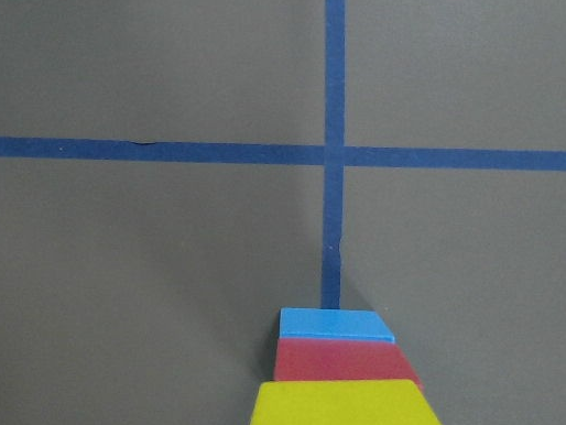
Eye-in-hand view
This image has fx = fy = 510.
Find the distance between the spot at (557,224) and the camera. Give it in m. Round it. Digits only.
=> 0.26
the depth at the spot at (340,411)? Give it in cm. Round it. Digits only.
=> 14
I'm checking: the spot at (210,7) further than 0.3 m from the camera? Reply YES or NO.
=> NO
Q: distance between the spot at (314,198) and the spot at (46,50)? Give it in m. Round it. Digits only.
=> 0.15
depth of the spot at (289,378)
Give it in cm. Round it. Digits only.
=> 17
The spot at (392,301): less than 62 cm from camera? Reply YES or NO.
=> YES
